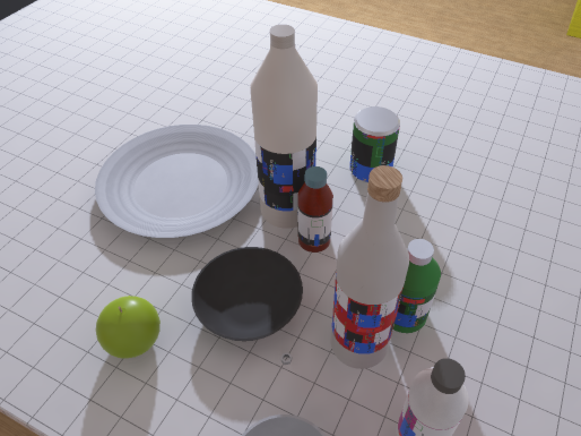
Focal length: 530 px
> At what distance from the camera does the bowl near (x=246, y=293) appear?
Along the camera's viewing axis, the bowl near (x=246, y=293) is 29.2 in out.
> Give the depth of the plate near (x=176, y=180) relative to the camera.
The distance from the camera to the plate near (x=176, y=180) comes out to 35.2 in.
> between the spot at pixel (x=435, y=44) and the bottle near (x=370, y=276) which is further from camera
Depth comparison of the spot at pixel (x=435, y=44) and the bottle near (x=370, y=276): the farther is the spot at pixel (x=435, y=44).
> Check whether the distance from the camera to the spot at pixel (x=146, y=190) exceeds 70 in. Yes or no?
No.
> I'd like the distance from the camera to the spot at pixel (x=213, y=174).
The range from the camera to the spot at pixel (x=213, y=174) is 35.5 in.
> Distance, the plate near (x=176, y=180) to the spot at pixel (x=476, y=100)?
Taking depth into account, the plate near (x=176, y=180) and the spot at pixel (x=476, y=100) are 24.0 in apart.
> What's farther from the viewpoint: the spot at pixel (x=476, y=100) or the spot at pixel (x=354, y=140)?
Between the spot at pixel (x=476, y=100) and the spot at pixel (x=354, y=140), the greater distance from the camera belongs to the spot at pixel (x=476, y=100).
